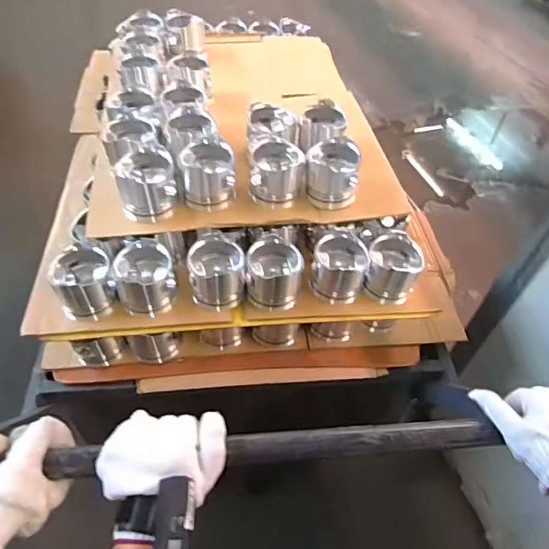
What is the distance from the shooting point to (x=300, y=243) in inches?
33.13

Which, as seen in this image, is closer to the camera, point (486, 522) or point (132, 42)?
point (132, 42)

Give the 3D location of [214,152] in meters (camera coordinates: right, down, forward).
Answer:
(-0.096, -0.195, 0.728)

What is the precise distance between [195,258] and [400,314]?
1.181ft

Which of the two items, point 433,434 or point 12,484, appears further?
point 433,434

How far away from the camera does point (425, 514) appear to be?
1.33 metres

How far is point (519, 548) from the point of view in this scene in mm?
1130

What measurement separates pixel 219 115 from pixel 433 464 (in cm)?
114.1

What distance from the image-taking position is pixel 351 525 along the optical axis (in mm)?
1397

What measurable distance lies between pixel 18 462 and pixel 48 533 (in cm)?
60.5

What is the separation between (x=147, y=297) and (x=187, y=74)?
473 mm

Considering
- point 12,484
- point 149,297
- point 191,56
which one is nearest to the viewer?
point 12,484

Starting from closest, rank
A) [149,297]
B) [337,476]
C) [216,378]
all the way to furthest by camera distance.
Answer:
[149,297] < [216,378] < [337,476]

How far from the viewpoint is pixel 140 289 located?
70.0 cm

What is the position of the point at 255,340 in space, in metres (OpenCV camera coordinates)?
(-0.035, 0.119, 0.821)

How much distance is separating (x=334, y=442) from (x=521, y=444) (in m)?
0.20

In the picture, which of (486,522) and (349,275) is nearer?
(349,275)

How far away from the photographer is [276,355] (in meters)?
0.83

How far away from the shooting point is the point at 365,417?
1023mm

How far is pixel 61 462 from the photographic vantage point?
46.8 centimetres

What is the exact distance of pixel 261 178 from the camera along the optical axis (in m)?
0.73

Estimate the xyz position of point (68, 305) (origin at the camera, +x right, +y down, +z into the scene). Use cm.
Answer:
(-31.3, 4.7, 69.1)

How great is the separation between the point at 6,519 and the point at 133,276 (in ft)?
1.21
